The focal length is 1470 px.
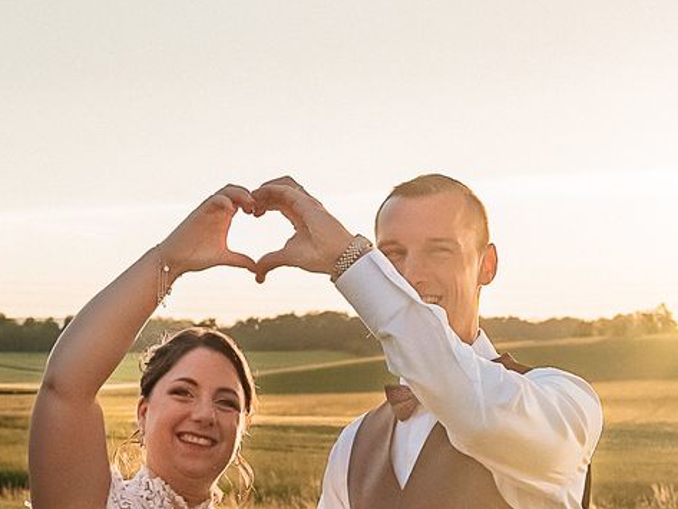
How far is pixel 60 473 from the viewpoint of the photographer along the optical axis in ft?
11.7

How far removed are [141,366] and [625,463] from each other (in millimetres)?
15636

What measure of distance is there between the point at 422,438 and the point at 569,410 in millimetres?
429

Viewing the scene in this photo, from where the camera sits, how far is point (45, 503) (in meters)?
3.59

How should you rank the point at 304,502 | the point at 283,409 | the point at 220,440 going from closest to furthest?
the point at 220,440 → the point at 304,502 → the point at 283,409

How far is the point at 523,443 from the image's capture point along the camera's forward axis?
3.51m

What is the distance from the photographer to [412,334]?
3.26m

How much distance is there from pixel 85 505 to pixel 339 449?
0.82m

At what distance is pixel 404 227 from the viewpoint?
12.4 ft

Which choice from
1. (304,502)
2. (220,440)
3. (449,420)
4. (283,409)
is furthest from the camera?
(283,409)

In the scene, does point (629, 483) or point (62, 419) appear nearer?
point (62, 419)

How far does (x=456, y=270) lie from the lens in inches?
150

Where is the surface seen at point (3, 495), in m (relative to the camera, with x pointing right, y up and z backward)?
(-3.81, -2.74, -16.69)

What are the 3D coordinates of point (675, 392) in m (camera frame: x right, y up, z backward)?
(6.18, -2.52, -27.02)

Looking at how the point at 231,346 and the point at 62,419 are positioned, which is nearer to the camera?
the point at 62,419

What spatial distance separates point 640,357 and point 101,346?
27.1 metres

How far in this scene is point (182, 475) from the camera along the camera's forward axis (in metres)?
4.05

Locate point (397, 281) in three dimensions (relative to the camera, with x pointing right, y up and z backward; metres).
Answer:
(0.13, -0.06, -3.26)

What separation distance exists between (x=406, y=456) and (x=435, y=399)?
59cm

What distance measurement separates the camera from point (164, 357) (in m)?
4.15

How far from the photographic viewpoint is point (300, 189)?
3.42m

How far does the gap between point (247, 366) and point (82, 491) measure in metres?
0.72

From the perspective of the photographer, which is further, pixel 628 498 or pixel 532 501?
pixel 628 498
